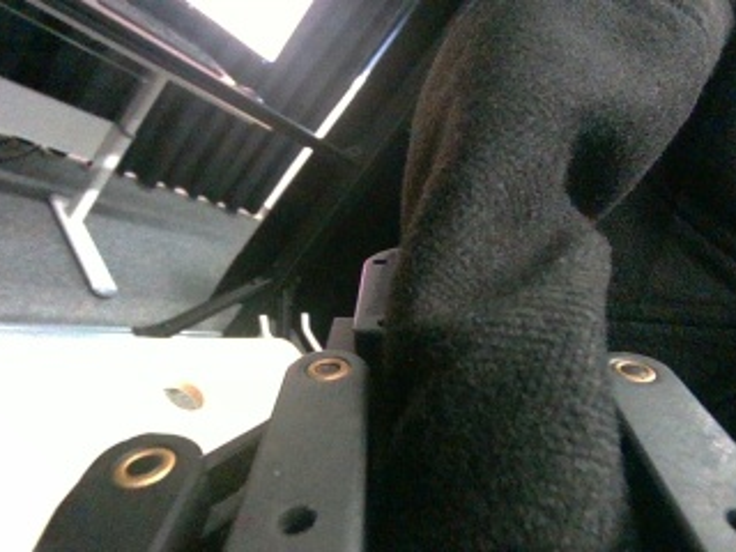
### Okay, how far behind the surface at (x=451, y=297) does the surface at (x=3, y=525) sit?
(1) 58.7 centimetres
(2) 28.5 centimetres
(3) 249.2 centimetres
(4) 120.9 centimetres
2

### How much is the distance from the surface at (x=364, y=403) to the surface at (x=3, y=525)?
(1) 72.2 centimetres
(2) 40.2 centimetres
2

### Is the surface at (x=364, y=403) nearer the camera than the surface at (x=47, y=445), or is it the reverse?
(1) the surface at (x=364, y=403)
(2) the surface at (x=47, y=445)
1

